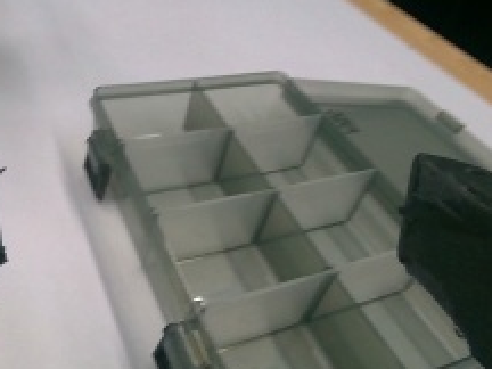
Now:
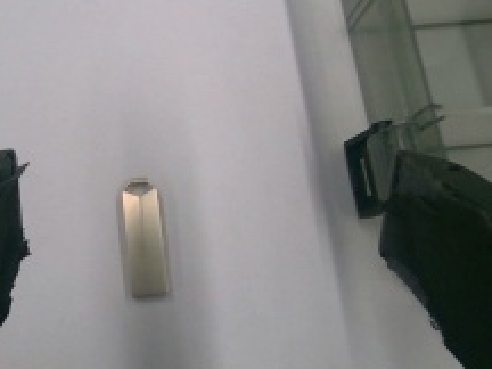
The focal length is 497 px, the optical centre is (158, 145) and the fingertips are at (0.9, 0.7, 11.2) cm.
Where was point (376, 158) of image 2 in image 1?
[173, 358]
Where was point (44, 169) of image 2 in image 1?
out of view
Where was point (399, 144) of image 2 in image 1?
[184, 342]
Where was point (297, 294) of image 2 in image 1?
out of view
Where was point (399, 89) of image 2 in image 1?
[174, 298]
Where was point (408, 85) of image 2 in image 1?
[179, 291]
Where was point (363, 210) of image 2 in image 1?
out of view
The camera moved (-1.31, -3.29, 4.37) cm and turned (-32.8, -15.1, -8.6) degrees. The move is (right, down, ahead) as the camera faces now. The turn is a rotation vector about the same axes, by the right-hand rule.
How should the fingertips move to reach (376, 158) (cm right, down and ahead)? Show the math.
In image 1: (173, 358)
Lens distortion: small
Without the rotation = (173, 358) rotated by (32.8, 15.1, 8.6) degrees = (295, 72)
Disparity in y = 72 - 158 = -86 px
Pixels from centre = 72 - 145 = -73 px
Depth = (focal length · move down - pixels from centre · move ahead) / disparity = (497 · (-3.29) - (-73) · 4.37) / (-86) = (-1635.13 - (-319.01)) / (-86) = -1316.12 / (-86) = 15.3 cm
Right of the camera = (x - centre x) · depth / focal length = (376 - 158) · 15.3 / 497 = 6.7 cm
Down from the camera = (y - centre y) · depth / focal length = (158 - 145) · 15.3 / 497 = 0.4 cm
From the fingertips = (right, down, depth) - fingertips = (6.7, 0.4, 15.3) - (0.9, 0.7, 11.2) = (5.8, -0.3, 4.1) cm
If I closed now, would that point be between the fingertips? no
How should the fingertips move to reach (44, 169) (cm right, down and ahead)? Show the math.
In image 1: out of view, so can't triangulate
Depth ≈ 17.2 cm
Right of the camera = (x - centre x) · depth / focal length = (44 - 158) · 17.2 / 497 = -3.9 cm
Down from the camera = (y - centre y) · depth / focal length = (169 - 145) · 17.2 / 497 = 0.8 cm
From the fingertips = (right, down, depth) - fingertips = (-3.9, 0.8, 17.2) - (0.9, 0.7, 11.2) = (-4.8, 0.1, 6.0) cm
If I closed now, would that point be between the fingertips? no
